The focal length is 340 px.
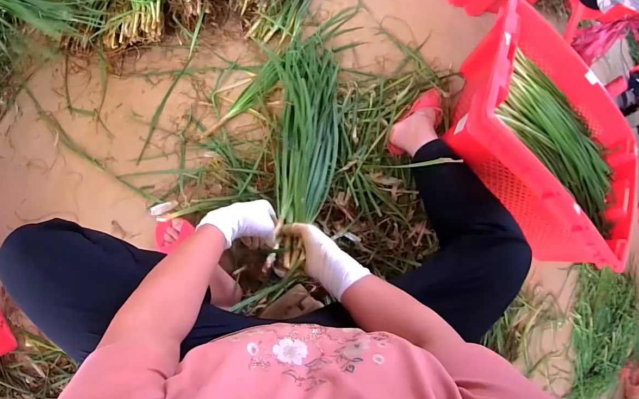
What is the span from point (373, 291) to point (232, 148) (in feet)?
1.412

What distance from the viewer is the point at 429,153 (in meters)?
0.653

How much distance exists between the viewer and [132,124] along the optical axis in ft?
2.140

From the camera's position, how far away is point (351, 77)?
31.12 inches

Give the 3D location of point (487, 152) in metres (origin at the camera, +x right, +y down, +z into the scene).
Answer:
(0.331, -0.078, 0.592)

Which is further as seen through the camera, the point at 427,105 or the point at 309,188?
the point at 427,105

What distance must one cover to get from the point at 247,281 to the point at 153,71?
53.2 centimetres

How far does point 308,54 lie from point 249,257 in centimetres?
49.3

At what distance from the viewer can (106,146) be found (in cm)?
63.2

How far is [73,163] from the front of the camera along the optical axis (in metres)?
0.604

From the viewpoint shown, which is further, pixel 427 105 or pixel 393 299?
pixel 427 105

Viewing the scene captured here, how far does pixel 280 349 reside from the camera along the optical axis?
11.23 inches

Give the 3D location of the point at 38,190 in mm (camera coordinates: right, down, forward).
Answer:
(-655, 3, 588)

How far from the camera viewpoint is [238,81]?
0.728 meters

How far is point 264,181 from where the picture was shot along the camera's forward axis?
27.25 inches

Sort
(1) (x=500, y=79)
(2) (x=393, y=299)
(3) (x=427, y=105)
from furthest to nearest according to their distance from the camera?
(3) (x=427, y=105)
(1) (x=500, y=79)
(2) (x=393, y=299)

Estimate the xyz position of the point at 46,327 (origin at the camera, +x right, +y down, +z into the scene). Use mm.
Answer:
(-354, 197, 320)

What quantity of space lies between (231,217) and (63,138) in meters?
0.511

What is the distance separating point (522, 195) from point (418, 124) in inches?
11.72

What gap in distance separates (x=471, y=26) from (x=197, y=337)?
3.843 ft

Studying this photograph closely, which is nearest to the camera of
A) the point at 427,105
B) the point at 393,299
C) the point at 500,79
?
the point at 393,299

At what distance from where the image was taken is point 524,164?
21.22 inches
